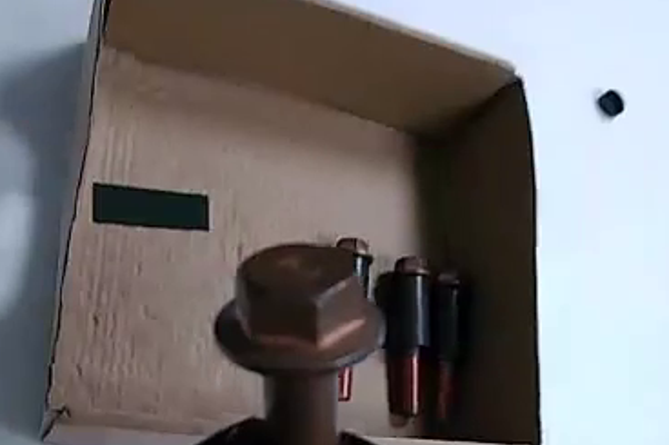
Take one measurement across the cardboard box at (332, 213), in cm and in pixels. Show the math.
Actual size ≈ 20.5 cm
Edges: (75, 188), (533, 234)
Size in the image = √((533 - 75)² + (234 - 188)²) = 460 px
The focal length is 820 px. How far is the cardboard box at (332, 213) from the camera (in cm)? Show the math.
Distance = focal length · actual size / size in the image = 820 · 20.5 / 460 = 36.5 cm
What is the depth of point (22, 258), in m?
0.336
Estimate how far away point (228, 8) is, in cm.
34.8
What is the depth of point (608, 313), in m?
0.458
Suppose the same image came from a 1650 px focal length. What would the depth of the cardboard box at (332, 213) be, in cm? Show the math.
Distance = focal length · actual size / size in the image = 1650 · 20.5 / 460 = 73.5 cm
